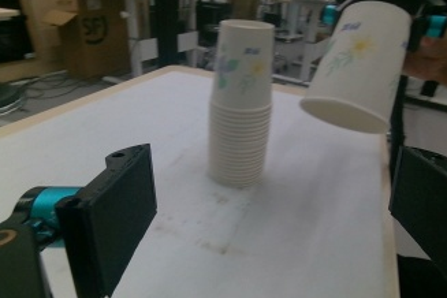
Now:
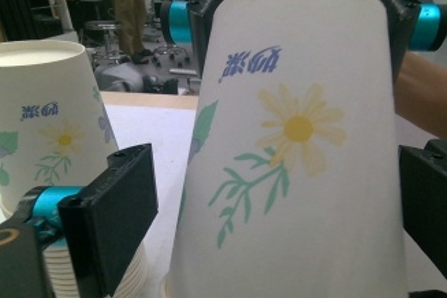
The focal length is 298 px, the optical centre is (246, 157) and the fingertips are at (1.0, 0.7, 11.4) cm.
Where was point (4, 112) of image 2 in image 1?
[237, 49]
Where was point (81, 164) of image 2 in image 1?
[259, 83]
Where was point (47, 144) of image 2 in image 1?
[249, 69]
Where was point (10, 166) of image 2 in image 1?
[229, 77]
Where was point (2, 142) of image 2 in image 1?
[231, 64]
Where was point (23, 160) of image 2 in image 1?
[237, 75]
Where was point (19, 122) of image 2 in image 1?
[242, 55]
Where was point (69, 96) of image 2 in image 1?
[264, 47]
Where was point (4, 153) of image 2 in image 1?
[229, 70]
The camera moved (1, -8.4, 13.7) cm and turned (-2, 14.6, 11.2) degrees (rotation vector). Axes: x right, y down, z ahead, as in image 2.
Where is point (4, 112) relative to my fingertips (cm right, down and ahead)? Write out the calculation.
Same point in image 1: (237, 49)
Lens distortion: small
With the camera's turn undone = (237, 49) rotated by (2, -14.6, -11.2) degrees = (135, 43)
Shift in x = 135 − 4 = 131 px
Pixels from centre = 135 − 246 = -111 px
Depth = (focal length × move right − pixels from centre × move ahead) ÷ shift = (298 × 1 − (-111) × 13.7) ÷ 131 = (298 − (-1520.7)) ÷ 131 = 1818.7 ÷ 131 = 13.9 cm
Right of the camera = (x − centre x) × depth ÷ focal length = (4 − 246) × 13.9 ÷ 298 = -11.3 cm
Down from the camera = (y − centre y) × depth ÷ focal length = (112 − 157) × 13.9 ÷ 298 = -2.1 cm
From the fingertips = (right, down, depth) − fingertips = (-11.3, -2.1, 13.9) − (1.0, 0.7, 11.4) = (-12.3, -2.8, 2.5) cm
Would closing now pinch that exact spot? no
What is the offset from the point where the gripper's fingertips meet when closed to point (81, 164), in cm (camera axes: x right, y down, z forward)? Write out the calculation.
Same point in image 1: (259, 83)
Lens distortion: small
With the camera's turn undone = (259, 83) rotated by (2, -14.6, -11.2) degrees = (166, 76)
Shift in y = 76 − 164 = -88 px
Pixels from centre = 76 − 157 = -81 px
Depth = (focal length × move down − pixels from centre × move ahead) ÷ shift = (298 × (-8.4) − (-81) × 13.7) ÷ (-88) = (-2503.2 − (-1109.7)) ÷ (-88) = -1393.5 ÷ (-88) = 15.8 cm
Right of the camera = (x − centre x) × depth ÷ focal length = (81 − 246) × 15.8 ÷ 298 = -8.7 cm
Down from the camera = (y − centre y) × depth ÷ focal length = (164 − 157) × 15.8 ÷ 298 = 0.4 cm
From the fingertips = (right, down, depth) − fingertips = (-8.7, 0.4, 15.8) − (1.0, 0.7, 11.4) = (-9.7, -0.3, 4.4) cm
Would closing now pinch that exact spot? no
